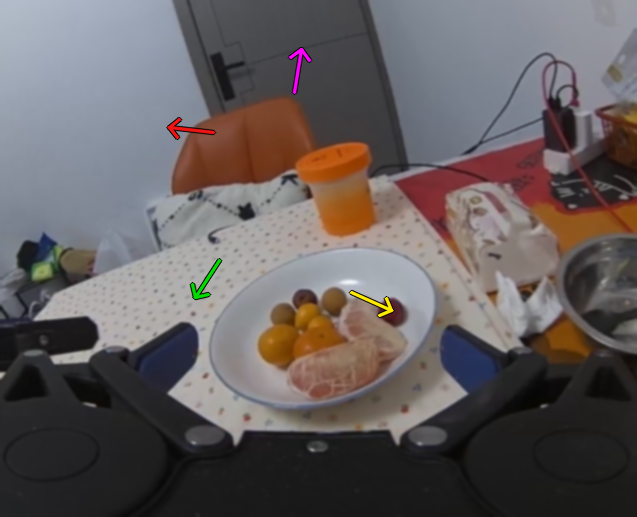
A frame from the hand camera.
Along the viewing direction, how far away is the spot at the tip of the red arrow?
Its depth is about 1619 mm.
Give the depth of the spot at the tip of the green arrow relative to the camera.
It's roughly 480 mm from the lens.
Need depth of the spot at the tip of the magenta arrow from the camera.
The depth is 1556 mm.
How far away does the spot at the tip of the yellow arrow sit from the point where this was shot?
320 mm.
